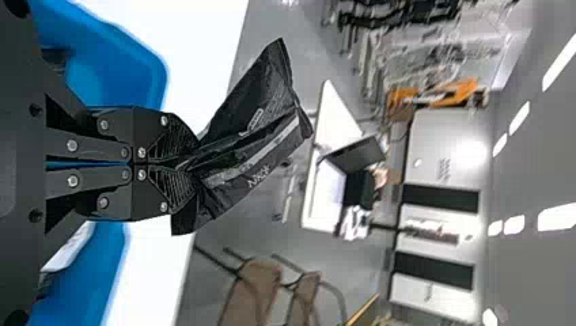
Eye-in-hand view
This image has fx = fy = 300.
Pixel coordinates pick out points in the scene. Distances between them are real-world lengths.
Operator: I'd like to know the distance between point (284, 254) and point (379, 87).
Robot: Estimated: 3.78 m.
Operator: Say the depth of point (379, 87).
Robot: Around 5.24 m.
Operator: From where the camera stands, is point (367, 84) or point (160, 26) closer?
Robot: The closer one is point (160, 26).
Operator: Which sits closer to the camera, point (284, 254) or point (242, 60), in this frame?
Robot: Point (242, 60) is in front.
